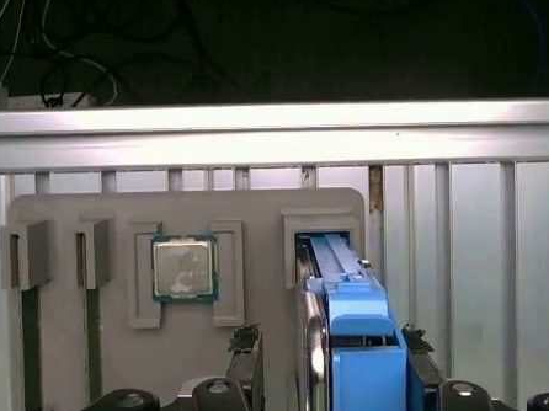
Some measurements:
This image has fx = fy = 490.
<question>If the two were slid sideways, each keeping its distance from the camera, until they overlapped in the picture, which of the processor chip at pixel (184, 268) or the disk would be on top?</question>
<answer>The disk.</answer>
<question>If things can only be pushed leftward in the camera's view, which of the disk or the processor chip at pixel (184, 268) should be pushed to widen the gap between them?</question>
<answer>The processor chip.</answer>
<question>A tight bounding box around the disk must grow to also include the processor chip at pixel (184, 268). Which side edge has to be pushed outward, the right or left one?</question>
<answer>Left.</answer>
<question>To make the processor chip at pixel (184, 268) as far from the camera as the disk, which way would the processor chip at pixel (184, 268) need to move, away from the camera or toward the camera?</question>
<answer>Toward the camera.</answer>
